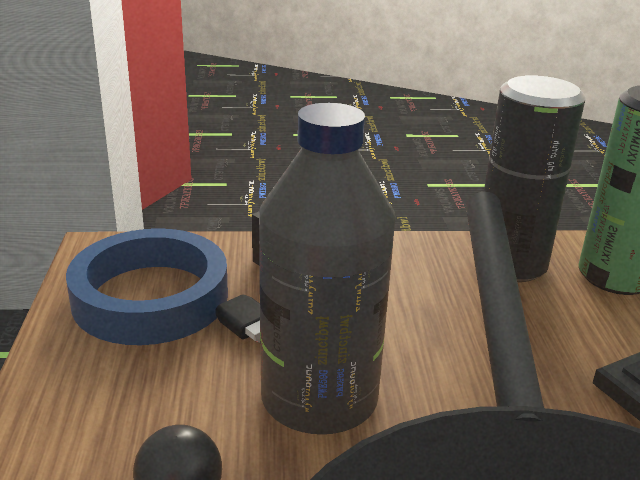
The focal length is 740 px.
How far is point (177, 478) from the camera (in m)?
0.317
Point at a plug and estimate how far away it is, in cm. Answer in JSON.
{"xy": [241, 316], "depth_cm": 45.5}
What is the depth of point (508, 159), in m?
0.477
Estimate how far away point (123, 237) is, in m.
0.508
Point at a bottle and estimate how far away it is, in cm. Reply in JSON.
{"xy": [324, 278], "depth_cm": 33.8}
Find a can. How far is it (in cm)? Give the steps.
Location: (533, 164)
Endpoints: (487, 170), (566, 185)
Span in pixels = sqrt((566 - 487)**2 + (185 - 170)**2) = 80 px
Physical span ~ 5.2 cm
Depth = focal length * physical span / span in pixels = 740 * 5.2 / 80 = 48.1 cm
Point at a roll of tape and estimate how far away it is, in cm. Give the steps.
Location: (147, 314)
Endpoints: (68, 292), (227, 281)
Span in pixels = sqrt((227 - 68)**2 + (292 - 281)**2) = 159 px
Physical span ~ 9.7 cm
Depth = focal length * physical span / span in pixels = 740 * 9.7 / 159 = 45.1 cm
